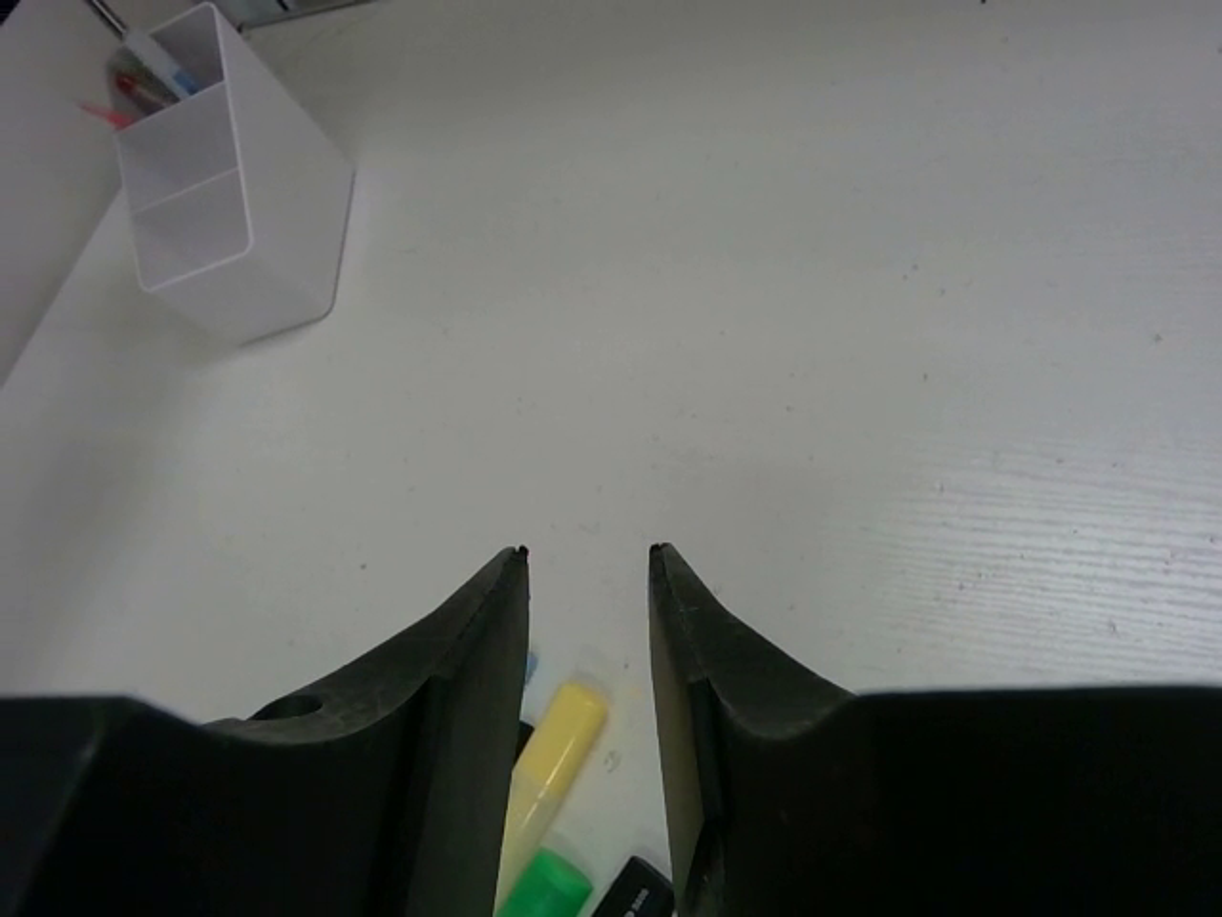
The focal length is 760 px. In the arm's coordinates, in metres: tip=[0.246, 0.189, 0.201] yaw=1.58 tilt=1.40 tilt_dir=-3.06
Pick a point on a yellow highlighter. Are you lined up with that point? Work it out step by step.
Yellow highlighter: at (566, 734)
Spot straight below the gripper: (783, 719)
Gap right in the picture ≈ -0.087 m
Gap up in the picture ≈ -0.001 m
Picture right, in the arm's axes = (cos(yaw), sin(yaw)) = (cos(1.58), sin(1.58)) = (-0.009, 1.000)
Picture up, in the arm's axes = (-sin(yaw), cos(yaw)) = (-1.000, -0.009)
Move = gap right * picture right + gap up * picture up = -0.087 * (-0.009, 1.000) + (-0.001) * (-1.000, -0.009) = (0.002, -0.087) m
Goal = tip + move = (0.246, 0.189) + (0.002, -0.087) = (0.248, 0.102) m
Distance to move = sqrt(0.002^2 + (-0.087)^2) = 0.087 m
Lined up (within 0.02 m)? 0.087 >= 0.02, so no
